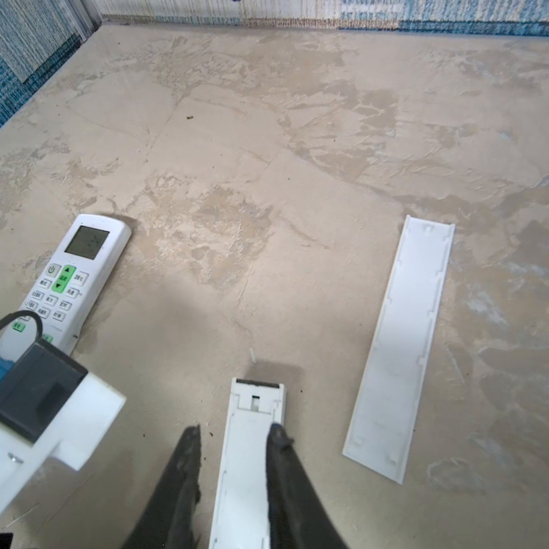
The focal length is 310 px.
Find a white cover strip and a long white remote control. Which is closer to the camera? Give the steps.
White cover strip: pixel (389, 397), depth ≈ 17.1 cm
Long white remote control: pixel (65, 290), depth ≈ 24.2 cm
Comparison: 17.1 < 24.2
Answer: white cover strip
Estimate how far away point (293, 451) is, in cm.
8.3
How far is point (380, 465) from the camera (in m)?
0.159
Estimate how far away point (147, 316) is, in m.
0.235
